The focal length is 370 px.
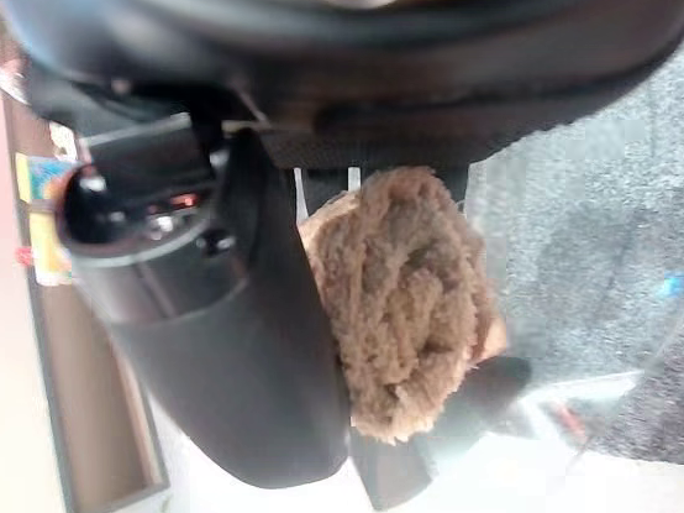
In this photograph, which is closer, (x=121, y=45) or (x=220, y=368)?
(x=121, y=45)

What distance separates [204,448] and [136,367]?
0.086 ft

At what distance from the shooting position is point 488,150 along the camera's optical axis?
76 millimetres

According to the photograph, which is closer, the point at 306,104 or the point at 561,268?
the point at 306,104

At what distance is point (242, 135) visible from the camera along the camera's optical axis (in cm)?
6.0

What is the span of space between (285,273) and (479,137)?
43mm

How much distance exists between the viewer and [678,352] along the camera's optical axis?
0.481 metres

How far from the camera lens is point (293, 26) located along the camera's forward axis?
0.138ft

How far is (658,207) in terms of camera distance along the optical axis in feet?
1.533

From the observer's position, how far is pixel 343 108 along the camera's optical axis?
0.181 feet

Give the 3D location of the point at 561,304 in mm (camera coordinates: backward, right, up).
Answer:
(-548, 325, -71)

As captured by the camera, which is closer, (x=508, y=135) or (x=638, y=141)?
(x=508, y=135)

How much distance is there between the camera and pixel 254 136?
64mm

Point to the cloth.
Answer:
(410,297)

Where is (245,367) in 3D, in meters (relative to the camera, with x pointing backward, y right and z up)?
(-0.066, -0.017, -0.020)

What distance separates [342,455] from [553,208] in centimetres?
55.1

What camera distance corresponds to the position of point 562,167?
1.730 ft

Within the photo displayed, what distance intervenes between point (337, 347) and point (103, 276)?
0.161 feet
